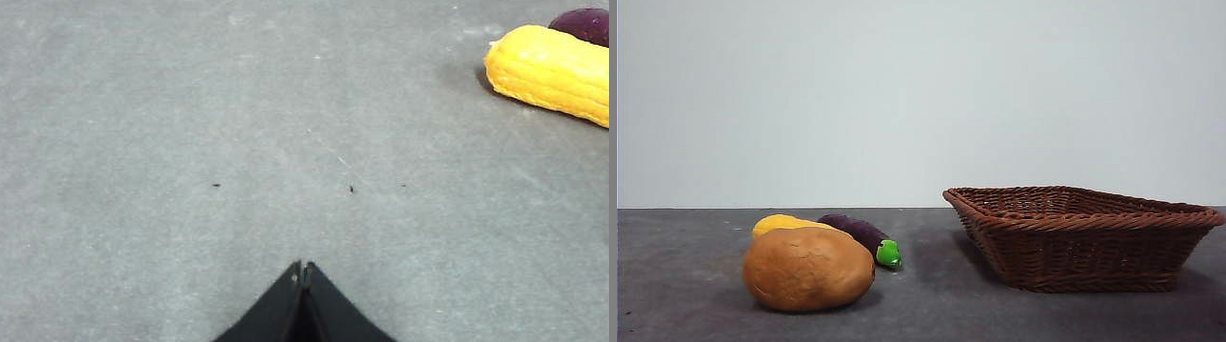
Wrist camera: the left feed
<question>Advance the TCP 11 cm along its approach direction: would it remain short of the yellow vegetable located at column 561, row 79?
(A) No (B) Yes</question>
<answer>B</answer>
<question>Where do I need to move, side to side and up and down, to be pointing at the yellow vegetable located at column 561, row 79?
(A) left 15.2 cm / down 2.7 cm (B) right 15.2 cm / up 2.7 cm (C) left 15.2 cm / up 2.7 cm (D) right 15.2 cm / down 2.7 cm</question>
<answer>B</answer>
